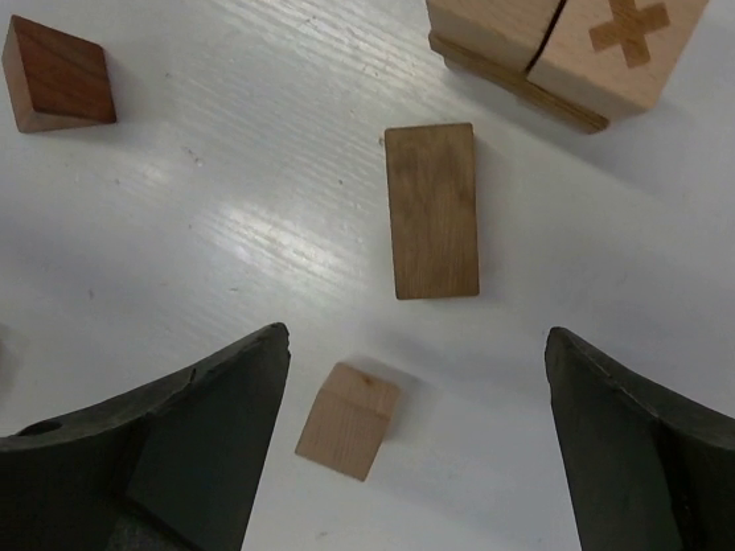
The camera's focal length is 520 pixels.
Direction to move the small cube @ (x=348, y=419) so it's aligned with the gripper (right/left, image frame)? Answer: right
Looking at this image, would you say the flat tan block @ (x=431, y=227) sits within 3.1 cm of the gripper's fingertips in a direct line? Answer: no
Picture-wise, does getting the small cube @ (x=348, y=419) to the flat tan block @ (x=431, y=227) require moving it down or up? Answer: up
